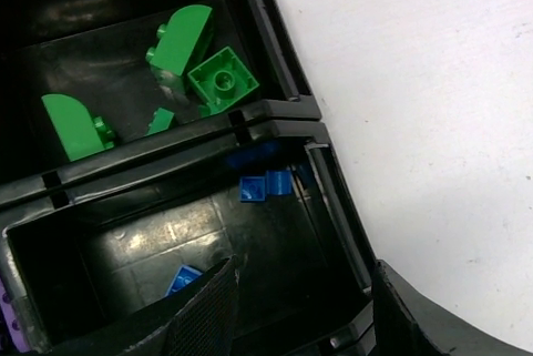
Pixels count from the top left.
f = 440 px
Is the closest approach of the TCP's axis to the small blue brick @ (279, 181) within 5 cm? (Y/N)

N

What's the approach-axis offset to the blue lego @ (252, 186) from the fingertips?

Still 11 cm.

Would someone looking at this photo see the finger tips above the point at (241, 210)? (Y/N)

N.

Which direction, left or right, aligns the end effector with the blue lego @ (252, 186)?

Left, judging by the image.

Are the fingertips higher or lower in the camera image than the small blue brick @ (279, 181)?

In the camera image, the fingertips appear lower than the small blue brick @ (279, 181).

